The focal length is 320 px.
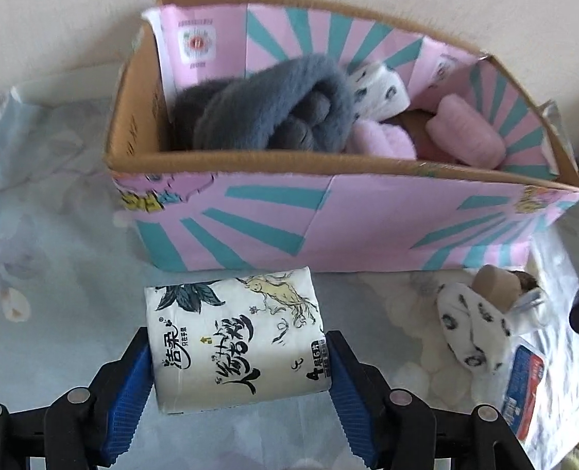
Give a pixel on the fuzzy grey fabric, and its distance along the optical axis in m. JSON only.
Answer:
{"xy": [267, 110], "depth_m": 0.159}

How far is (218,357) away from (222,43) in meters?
0.225

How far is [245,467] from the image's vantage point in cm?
14.9

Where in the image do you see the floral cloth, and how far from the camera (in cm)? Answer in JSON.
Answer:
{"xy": [34, 342], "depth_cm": 15.4}

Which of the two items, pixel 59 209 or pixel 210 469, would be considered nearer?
pixel 210 469

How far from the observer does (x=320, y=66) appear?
0.534ft

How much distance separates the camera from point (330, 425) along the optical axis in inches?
6.68

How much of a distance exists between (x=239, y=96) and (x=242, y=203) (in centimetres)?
6.4

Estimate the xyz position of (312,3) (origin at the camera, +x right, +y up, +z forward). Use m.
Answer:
(0.026, 0.182, 0.201)

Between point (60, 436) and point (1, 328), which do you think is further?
point (1, 328)

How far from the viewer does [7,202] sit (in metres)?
0.193

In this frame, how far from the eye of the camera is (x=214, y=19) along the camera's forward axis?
0.195 meters

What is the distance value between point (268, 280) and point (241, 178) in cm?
4.0

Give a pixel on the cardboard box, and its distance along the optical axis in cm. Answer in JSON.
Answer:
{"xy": [343, 227], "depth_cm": 16.4}

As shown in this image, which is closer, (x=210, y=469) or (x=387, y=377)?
(x=210, y=469)

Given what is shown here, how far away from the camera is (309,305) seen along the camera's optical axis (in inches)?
4.54

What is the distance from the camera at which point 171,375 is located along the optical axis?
9.6 cm

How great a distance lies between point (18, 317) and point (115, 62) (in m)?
0.228

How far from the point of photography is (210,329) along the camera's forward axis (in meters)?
0.105

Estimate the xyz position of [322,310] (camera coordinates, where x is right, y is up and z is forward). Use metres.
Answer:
(0.022, -0.049, 0.203)
